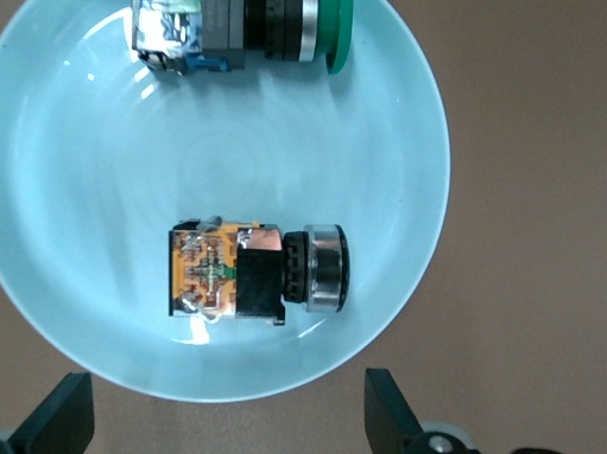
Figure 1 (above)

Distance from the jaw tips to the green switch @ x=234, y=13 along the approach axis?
6 mm
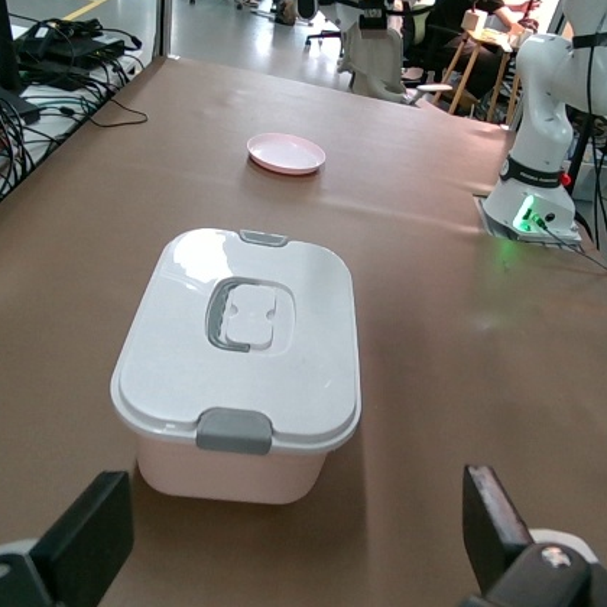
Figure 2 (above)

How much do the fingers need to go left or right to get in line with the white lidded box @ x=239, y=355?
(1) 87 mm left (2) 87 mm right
1
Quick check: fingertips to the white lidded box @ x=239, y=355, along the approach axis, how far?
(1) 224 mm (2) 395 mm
2
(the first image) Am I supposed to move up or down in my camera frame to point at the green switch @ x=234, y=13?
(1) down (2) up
2
